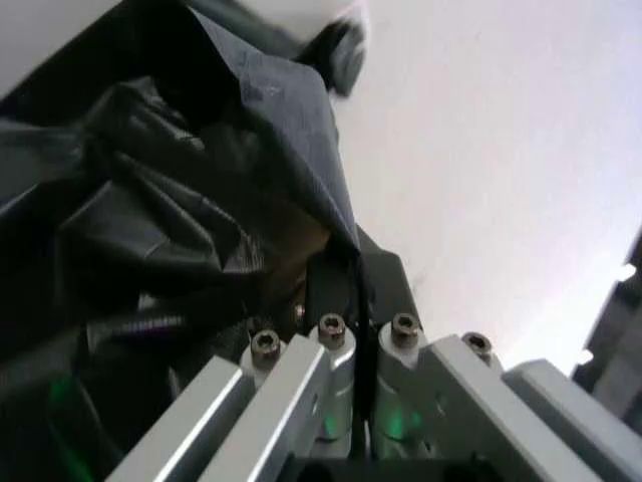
How far from the surface at column 482, row 267 is the surface at column 437, row 293? Round it. -> About 18 cm
How far is the surface at column 482, row 267 from me, looking through this camera? Round it. -> About 94 cm
What distance separates the surface at column 574, row 40 from the camera? Round it. -> About 69 cm
Report the depth value at the surface at column 531, row 171. Round it. -> About 85 cm
For this image, determine the depth of the surface at column 357, row 36. Round it. -> About 43 cm
Is the surface at column 528, row 260 located more distant from the camera compared to the surface at column 437, row 293? Yes or no? -> Yes
What distance separates the surface at column 574, row 40 from the surface at column 357, row 36? Round it. -> About 58 cm
Compute the depth of the surface at column 517, row 151 in camera coordinates. Round it. -> About 78 cm
